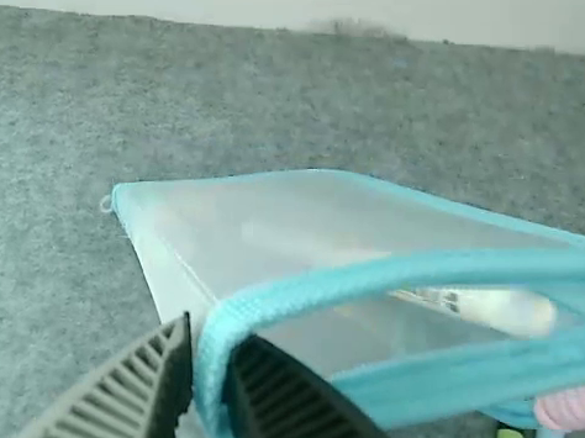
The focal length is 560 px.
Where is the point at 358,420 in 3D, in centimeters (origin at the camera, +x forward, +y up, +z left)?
(8.9, -3.2, -1.1)

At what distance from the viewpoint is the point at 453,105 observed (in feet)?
1.295

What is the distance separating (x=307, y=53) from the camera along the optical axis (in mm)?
418

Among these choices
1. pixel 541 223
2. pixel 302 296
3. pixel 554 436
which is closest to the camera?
pixel 302 296

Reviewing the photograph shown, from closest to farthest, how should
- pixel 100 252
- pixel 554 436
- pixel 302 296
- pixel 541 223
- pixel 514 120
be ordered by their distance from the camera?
pixel 302 296, pixel 554 436, pixel 100 252, pixel 541 223, pixel 514 120

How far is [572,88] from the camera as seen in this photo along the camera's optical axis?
1.371ft

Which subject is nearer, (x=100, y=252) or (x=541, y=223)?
(x=100, y=252)

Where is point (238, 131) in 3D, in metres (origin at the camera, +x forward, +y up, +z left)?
(0.357, 0.056, 0.034)

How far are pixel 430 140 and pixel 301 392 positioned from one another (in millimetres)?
297

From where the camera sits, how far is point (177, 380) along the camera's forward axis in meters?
0.107

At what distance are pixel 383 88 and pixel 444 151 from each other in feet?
0.226

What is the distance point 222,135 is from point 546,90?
233 millimetres

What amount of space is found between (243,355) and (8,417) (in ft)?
0.562

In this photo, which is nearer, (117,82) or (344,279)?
(344,279)

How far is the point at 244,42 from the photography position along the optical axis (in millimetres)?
420

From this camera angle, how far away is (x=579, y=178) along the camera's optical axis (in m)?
0.359

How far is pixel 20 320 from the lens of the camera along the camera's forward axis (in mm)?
256

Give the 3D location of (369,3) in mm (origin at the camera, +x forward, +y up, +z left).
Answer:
(420, 157, -55)

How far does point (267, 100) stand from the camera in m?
0.380

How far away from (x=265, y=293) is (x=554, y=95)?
369 millimetres

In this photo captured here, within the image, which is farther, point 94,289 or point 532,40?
point 532,40

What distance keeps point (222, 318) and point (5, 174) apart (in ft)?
0.857

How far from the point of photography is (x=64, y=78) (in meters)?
0.375
